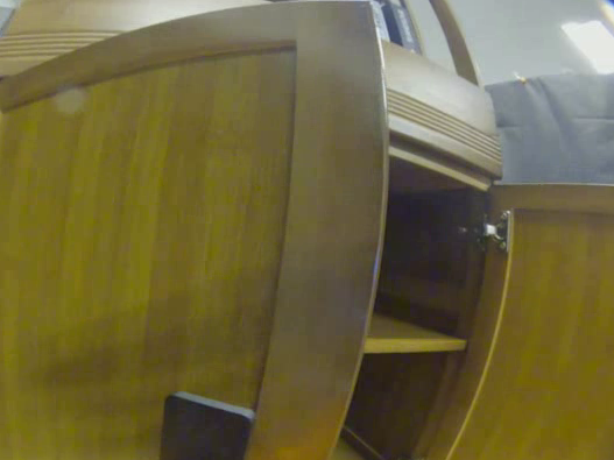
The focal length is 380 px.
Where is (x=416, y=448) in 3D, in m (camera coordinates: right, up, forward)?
(0.199, -0.354, 0.465)

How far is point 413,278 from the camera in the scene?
570mm

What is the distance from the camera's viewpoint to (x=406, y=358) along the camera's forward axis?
0.56 m

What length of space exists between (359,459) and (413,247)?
40.6 centimetres

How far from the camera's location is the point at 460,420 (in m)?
0.41

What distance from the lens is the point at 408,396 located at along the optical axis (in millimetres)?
528

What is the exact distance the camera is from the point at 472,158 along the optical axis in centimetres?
43.2

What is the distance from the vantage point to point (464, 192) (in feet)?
1.67

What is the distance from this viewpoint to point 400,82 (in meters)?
0.39

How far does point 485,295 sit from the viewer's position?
1.418 ft

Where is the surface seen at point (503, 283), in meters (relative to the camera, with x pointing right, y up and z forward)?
(0.250, -0.058, 0.413)

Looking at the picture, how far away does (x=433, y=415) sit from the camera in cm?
46.3

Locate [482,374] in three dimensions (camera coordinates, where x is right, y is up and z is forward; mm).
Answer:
(240, -185, 407)
